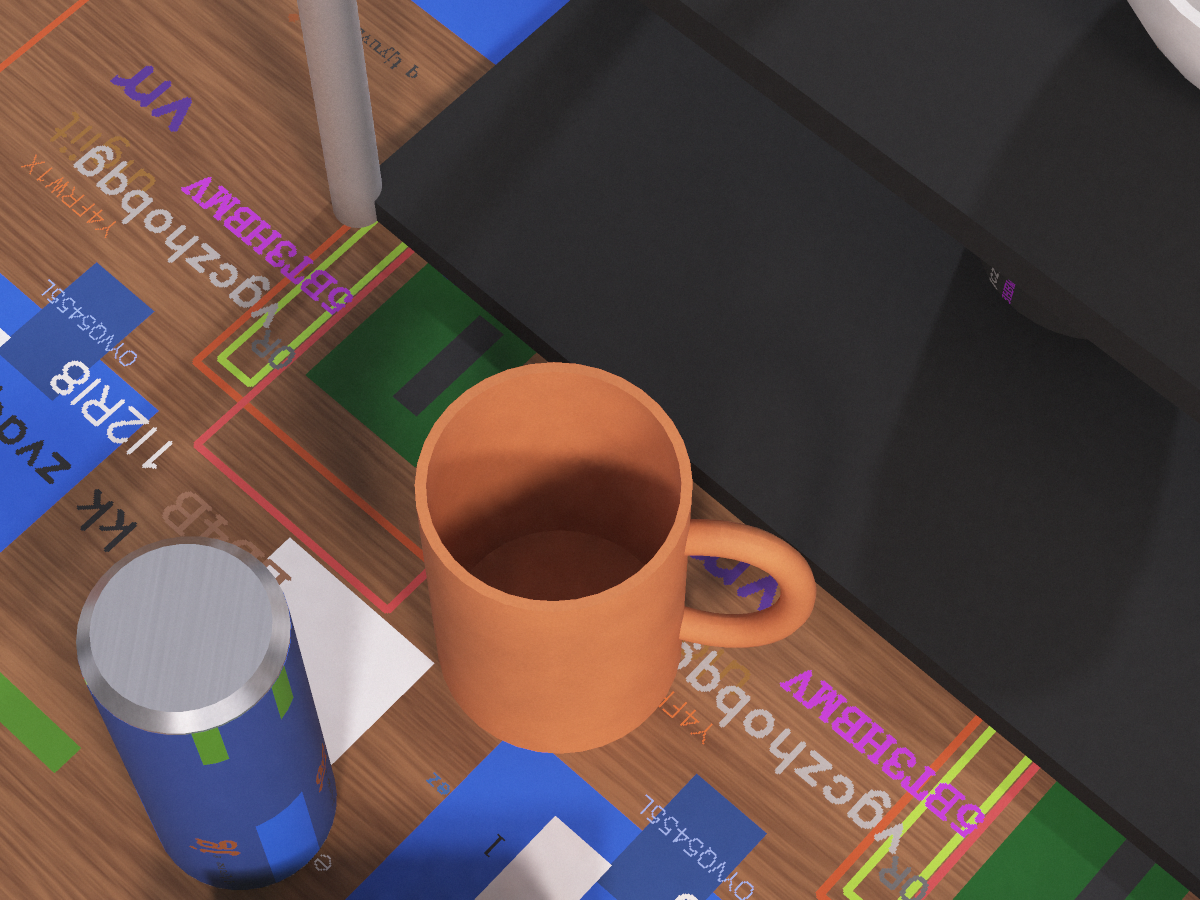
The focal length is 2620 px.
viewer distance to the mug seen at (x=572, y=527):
79.8 cm
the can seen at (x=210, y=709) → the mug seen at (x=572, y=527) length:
18.8 cm
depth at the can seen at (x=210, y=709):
63.6 cm
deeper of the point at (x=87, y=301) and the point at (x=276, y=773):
the point at (x=87, y=301)
